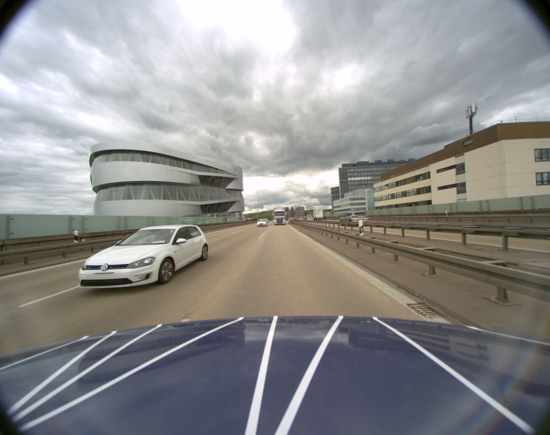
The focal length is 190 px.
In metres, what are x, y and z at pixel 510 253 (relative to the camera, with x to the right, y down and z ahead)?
(6.29, 0.89, 5.18)

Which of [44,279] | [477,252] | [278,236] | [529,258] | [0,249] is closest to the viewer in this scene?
[529,258]

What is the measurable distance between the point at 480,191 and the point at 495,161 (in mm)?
5608

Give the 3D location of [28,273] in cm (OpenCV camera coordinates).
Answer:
(-883, 192, 690)

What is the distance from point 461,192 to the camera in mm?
40776

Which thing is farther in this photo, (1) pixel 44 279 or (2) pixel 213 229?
(2) pixel 213 229

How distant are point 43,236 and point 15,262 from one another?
1452 millimetres

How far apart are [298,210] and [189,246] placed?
30.3 metres

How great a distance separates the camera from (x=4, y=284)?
577cm

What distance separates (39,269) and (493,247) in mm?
16156

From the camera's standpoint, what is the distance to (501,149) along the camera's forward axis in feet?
109

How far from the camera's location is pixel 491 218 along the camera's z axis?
17626 mm

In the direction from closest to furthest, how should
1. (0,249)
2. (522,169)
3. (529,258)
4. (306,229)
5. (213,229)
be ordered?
(529,258) → (0,249) → (306,229) → (213,229) → (522,169)

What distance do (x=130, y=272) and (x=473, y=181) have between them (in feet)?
180

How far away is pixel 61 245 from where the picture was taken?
380 inches

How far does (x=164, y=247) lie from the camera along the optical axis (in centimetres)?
534

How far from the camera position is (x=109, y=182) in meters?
69.8

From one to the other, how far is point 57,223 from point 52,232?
1.45ft

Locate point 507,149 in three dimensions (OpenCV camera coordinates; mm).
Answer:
(39519, -11902, 33031)

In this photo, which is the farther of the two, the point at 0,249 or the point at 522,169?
the point at 522,169

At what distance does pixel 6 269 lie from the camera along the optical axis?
24.1 ft

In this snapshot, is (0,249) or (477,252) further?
(0,249)

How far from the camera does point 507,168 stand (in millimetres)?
33029
